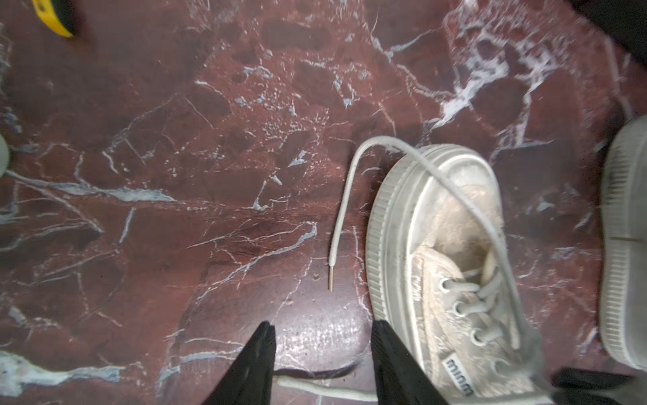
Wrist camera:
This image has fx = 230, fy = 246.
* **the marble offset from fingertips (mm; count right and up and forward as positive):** (-93, +62, +96)
